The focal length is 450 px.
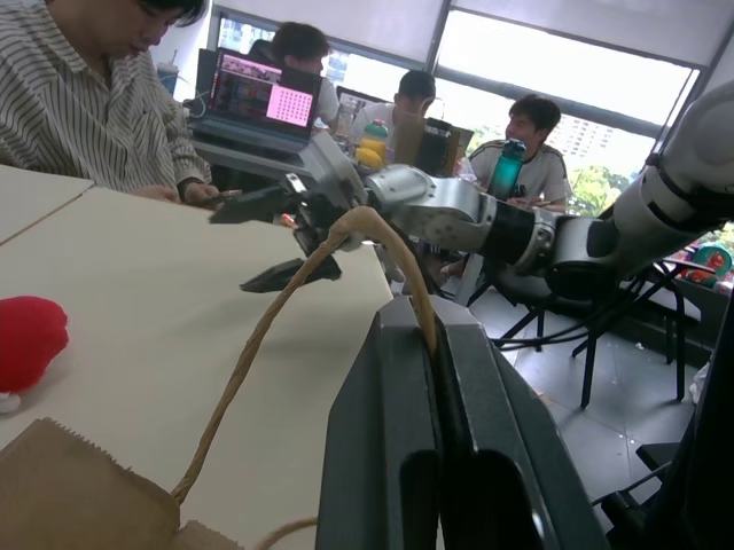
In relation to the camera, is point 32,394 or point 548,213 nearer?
point 32,394

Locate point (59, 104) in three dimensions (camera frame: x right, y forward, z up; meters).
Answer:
(-0.570, 0.841, 0.328)

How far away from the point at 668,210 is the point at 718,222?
0.034m

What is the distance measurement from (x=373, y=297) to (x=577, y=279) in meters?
0.225

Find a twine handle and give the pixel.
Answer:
(275,311)

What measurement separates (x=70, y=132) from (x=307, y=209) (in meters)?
0.720

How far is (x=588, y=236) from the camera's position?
41.4 cm

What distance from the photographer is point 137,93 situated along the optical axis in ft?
3.110

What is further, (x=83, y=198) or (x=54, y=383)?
(x=83, y=198)

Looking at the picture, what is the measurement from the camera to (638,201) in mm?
369

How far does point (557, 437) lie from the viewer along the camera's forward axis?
6.1cm

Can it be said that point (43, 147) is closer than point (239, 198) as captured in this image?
No

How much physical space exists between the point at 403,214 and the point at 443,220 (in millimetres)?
39

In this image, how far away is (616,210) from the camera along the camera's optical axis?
15.63 inches

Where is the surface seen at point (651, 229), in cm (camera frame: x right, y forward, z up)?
(23.3, 36.5, 4.1)

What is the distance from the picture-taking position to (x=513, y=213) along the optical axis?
453mm

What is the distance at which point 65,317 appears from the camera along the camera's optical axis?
334 millimetres

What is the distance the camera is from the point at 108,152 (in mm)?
899
